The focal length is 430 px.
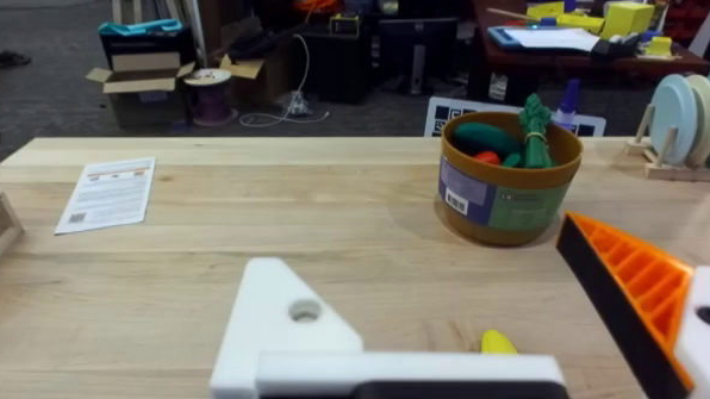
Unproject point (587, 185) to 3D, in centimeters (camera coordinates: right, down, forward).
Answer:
(29.7, -1.8, 54.9)

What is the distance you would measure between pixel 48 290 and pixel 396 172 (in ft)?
1.313

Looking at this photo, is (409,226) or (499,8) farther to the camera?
(499,8)

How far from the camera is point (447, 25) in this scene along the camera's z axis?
10.237 feet

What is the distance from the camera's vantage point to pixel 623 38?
140.3cm

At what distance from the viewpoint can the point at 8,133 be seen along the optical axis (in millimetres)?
2867

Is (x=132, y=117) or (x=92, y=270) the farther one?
(x=132, y=117)

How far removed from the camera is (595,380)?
0.323 m

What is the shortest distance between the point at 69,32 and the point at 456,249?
19.372 feet

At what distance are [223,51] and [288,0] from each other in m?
0.681

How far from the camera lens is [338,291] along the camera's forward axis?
40.0 centimetres

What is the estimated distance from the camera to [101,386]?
32.1 centimetres

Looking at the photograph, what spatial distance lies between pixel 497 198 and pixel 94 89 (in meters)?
3.956

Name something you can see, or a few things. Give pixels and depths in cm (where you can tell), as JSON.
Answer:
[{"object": "bucket", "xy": [508, 188], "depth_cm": 40.0}, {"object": "bare white holder", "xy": [297, 325]}, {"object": "yellow vegetable", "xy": [498, 341], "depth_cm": 31.4}]

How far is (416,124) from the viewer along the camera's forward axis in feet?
9.834

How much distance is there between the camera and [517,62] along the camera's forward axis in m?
1.421

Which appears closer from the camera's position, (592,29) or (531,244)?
(531,244)

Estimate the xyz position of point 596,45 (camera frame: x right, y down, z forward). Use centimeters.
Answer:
(78.9, -50.2, 140.5)
